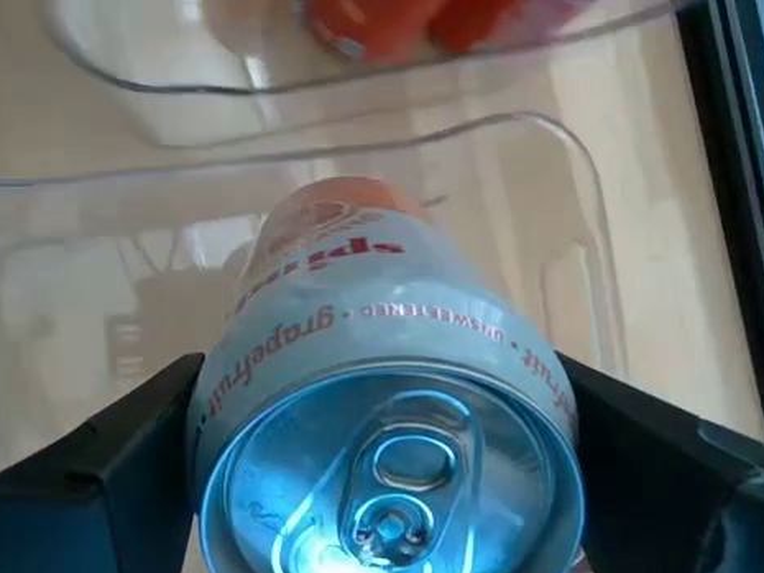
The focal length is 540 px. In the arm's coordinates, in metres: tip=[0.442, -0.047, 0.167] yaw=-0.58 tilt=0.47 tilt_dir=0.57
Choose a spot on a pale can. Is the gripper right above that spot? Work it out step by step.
Pale can: pixel (386, 476)
Spot straight below the gripper: (378, 387)
Error right in the picture ≈ -0.006 m
Error up in the picture ≈ -0.010 m
Picture right, in the arm's axes = (cos(yaw), sin(yaw)) = (cos(-0.58), sin(-0.58)) = (0.836, -0.548)
Picture up, in the arm's axes = (-sin(yaw), cos(yaw)) = (0.548, 0.836)
Move = error right × picture right + error up × picture up = -0.006 × (0.836, -0.548) + (-0.010) × (0.548, 0.836) = (-0.010, -0.005) m
New position = tip + move = (0.442, -0.047) + (-0.010, -0.005) = (0.432, -0.052) m
Length of the move = √((-0.010)² + (-0.005)²) = 0.011 m
Lined up (within 0.02 m)? 0.011 < 0.02, so yes
